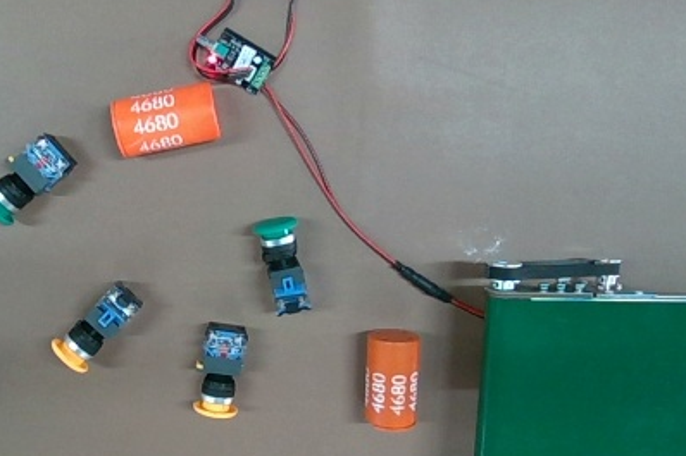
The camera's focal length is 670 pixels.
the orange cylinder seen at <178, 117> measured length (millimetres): 81
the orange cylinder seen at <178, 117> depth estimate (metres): 0.521
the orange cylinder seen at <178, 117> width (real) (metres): 0.044
